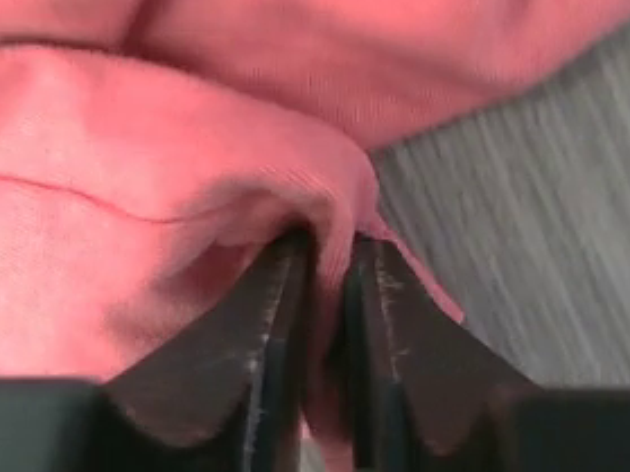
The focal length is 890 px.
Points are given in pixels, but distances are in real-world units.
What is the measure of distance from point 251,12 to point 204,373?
0.186ft

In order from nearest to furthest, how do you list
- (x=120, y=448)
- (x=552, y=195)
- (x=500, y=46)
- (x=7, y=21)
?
1. (x=120, y=448)
2. (x=7, y=21)
3. (x=500, y=46)
4. (x=552, y=195)

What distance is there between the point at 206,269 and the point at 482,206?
53mm

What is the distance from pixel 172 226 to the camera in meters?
0.12

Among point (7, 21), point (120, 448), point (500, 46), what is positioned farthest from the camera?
point (500, 46)

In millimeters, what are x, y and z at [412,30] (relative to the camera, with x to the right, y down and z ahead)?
(14, -29, 124)

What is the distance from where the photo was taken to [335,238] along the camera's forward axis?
0.13 m

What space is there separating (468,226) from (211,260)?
4.9 centimetres

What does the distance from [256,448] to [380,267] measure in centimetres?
4.9

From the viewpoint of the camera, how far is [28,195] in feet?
0.40

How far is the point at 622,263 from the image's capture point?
0.15m

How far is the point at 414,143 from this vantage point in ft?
0.51

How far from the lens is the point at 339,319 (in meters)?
0.13

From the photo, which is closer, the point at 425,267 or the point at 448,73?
the point at 448,73

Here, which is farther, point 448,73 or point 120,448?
point 448,73

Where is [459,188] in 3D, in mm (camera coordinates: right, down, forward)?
(26, -9, 156)

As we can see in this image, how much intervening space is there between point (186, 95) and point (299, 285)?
0.03 meters

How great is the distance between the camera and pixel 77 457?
0.04 metres

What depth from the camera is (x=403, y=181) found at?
0.511ft

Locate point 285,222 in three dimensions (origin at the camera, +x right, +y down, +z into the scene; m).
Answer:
(-0.004, -0.002, 0.132)

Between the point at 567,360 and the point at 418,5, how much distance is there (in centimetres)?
7.2

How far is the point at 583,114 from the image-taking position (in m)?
0.15
